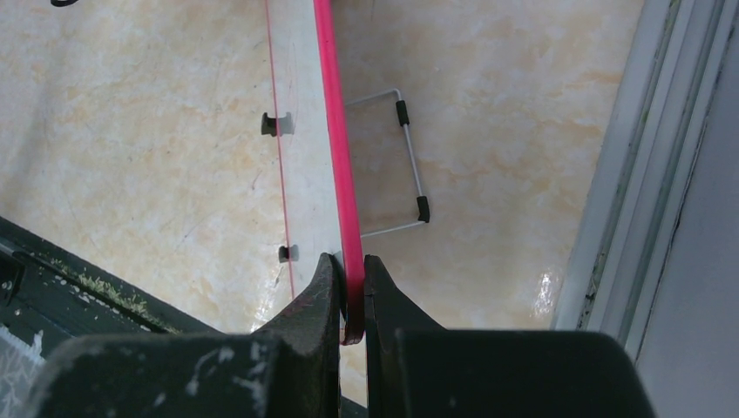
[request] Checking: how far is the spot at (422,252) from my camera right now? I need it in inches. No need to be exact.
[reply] approximately 15in
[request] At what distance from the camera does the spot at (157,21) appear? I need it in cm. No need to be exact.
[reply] approximately 57cm
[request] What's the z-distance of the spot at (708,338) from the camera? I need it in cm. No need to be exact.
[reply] approximately 30cm
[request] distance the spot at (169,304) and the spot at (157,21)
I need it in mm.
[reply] approximately 425mm
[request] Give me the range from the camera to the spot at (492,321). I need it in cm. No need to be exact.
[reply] approximately 35cm
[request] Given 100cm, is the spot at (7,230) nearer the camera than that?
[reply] yep
